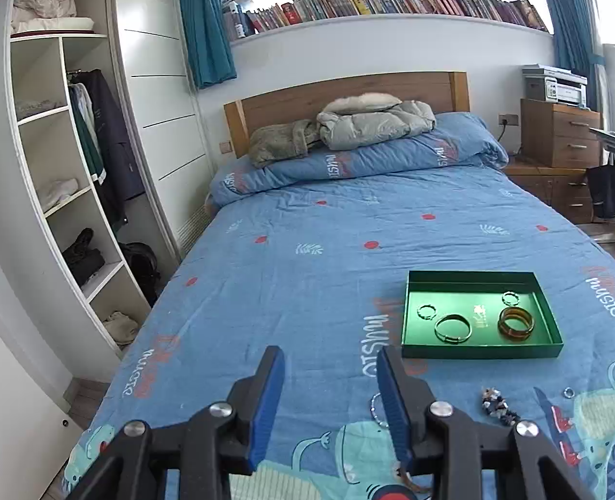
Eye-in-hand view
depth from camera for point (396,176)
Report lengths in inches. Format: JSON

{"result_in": 52.5}

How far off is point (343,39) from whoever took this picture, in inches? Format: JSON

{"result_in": 60.0}

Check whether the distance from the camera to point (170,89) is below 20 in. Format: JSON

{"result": false}

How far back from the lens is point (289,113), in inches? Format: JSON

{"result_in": 68.7}

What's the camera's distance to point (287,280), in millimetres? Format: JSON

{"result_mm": 753}

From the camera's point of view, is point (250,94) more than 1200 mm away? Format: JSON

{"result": true}

